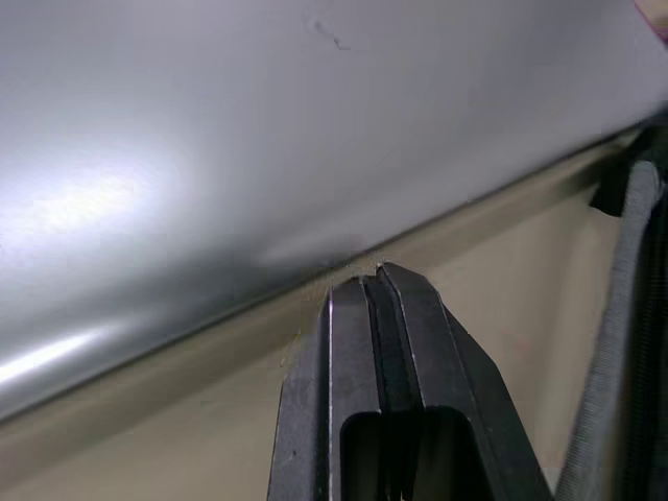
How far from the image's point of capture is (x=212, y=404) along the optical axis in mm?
93

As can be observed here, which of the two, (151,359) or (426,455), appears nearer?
(426,455)

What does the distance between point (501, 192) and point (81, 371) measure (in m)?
0.118

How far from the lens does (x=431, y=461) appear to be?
61 millimetres

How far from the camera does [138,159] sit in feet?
0.300

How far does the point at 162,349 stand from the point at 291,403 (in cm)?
4.1

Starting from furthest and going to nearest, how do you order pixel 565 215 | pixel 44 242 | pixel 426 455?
pixel 565 215
pixel 44 242
pixel 426 455

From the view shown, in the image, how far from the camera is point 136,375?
88 mm

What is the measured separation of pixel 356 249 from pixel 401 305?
30 millimetres

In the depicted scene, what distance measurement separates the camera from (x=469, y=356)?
0.066 m

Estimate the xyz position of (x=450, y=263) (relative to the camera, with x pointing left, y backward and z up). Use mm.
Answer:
(-33, -116, -5)

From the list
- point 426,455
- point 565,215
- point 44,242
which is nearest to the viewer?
point 426,455

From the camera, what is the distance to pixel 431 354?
6.5cm

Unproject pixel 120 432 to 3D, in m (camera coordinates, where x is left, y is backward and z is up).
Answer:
(0.046, -0.088, -0.040)

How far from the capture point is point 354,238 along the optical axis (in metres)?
0.102

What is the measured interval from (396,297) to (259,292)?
1.32 inches

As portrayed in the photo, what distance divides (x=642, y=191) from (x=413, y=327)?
104 millimetres

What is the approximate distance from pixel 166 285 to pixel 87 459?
0.040 metres

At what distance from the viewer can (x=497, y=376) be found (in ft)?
0.207

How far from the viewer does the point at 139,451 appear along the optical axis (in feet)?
0.292

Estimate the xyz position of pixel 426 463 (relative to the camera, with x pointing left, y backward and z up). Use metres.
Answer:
(-0.014, -0.061, -0.033)

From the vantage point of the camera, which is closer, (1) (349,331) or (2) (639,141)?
(1) (349,331)
